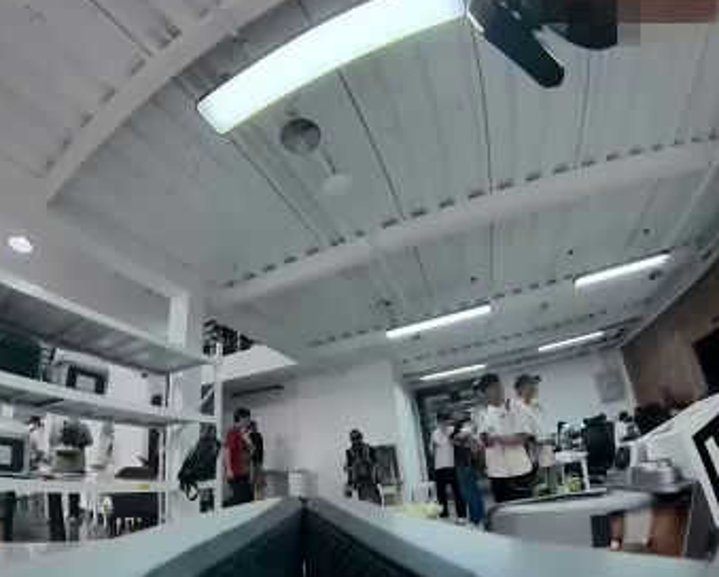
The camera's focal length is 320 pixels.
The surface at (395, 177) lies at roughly 243 cm from the camera.
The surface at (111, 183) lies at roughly 186 cm from the camera.
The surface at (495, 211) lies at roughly 262 cm from the camera.
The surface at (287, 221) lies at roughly 263 cm from the camera.
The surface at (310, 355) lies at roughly 493 cm from the camera.
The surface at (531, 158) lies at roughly 238 cm from the camera.
